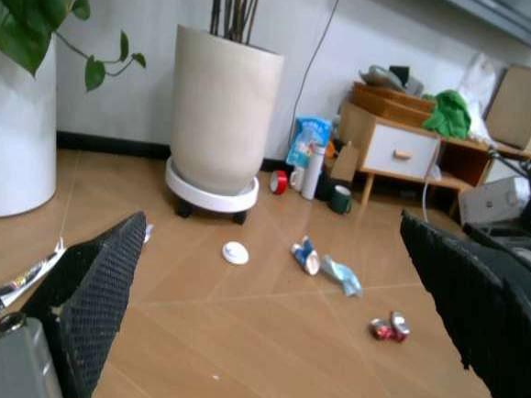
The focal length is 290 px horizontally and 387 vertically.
I'm curious how wide the white disc at <236, 254> is. Report lengths in mm. Number only. -> 96
what is distance of the white disc at <236, 254> to the camera
Report lengths in mm. Number only. -> 1039
